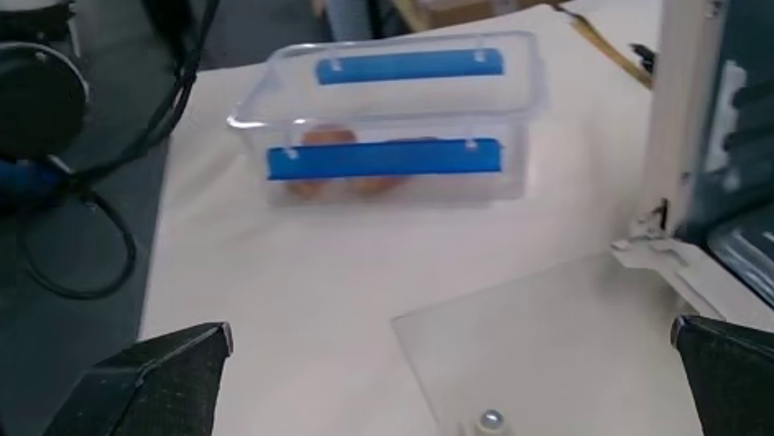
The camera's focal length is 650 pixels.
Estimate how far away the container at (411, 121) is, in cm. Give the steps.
True span ≈ 18.1 cm
Opposite edges: (241, 132), (533, 114)
Span in pixels = √((533 − 241)² + (132 − 114)²) = 293 px
Distance from the camera = focal length × true span / span in pixels = 650 × 18.1 / 293 = 40.2 cm
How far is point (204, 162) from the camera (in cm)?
50.4
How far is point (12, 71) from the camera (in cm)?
32.3
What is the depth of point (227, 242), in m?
0.42
